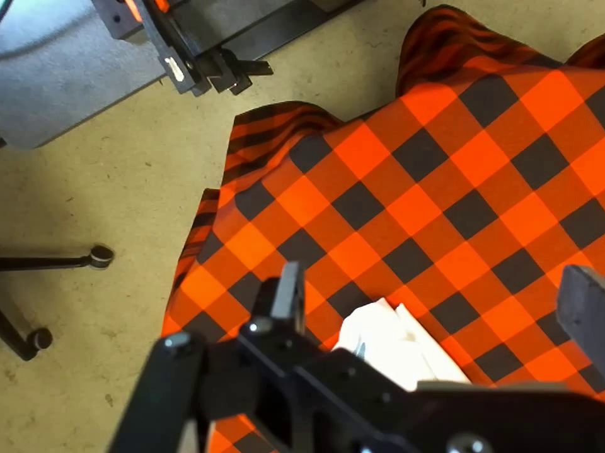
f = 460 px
Camera-wise, pixel (x=27, y=296) or pixel (x=416, y=139), which is closer?
A) pixel (x=27, y=296)
B) pixel (x=416, y=139)
B) pixel (x=416, y=139)
Camera-wise, pixel (x=49, y=309) or pixel (x=495, y=121), which is closer?
A) pixel (x=49, y=309)
B) pixel (x=495, y=121)
B) pixel (x=495, y=121)
Camera-wise, pixel (x=303, y=243) or pixel (x=290, y=328), which is closer?
A) pixel (x=290, y=328)
B) pixel (x=303, y=243)
A) pixel (x=290, y=328)
Depth reading at pixel (x=452, y=334)?
A) 251 millimeters
B) 514 millimeters
C) 359 millimeters
D) 736 millimeters
B) 514 millimeters
